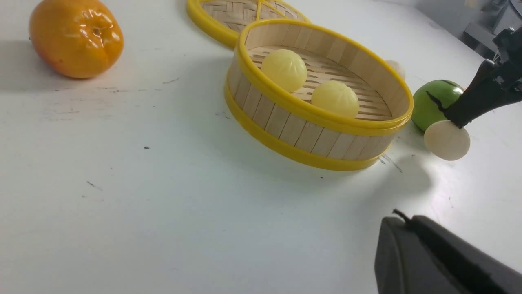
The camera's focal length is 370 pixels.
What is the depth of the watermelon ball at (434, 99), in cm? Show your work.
Actual span ≈ 6.9 cm
Opposite edges: (418, 126), (446, 80)
Apparent span = √((446 - 418)² + (126 - 80)²) = 54 px
Depth = focal length × actual span / apparent span = 370 × 6.9 / 54 = 47.3 cm
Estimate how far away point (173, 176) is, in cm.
31.9
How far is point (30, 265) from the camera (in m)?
0.228
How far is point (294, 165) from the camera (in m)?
0.384
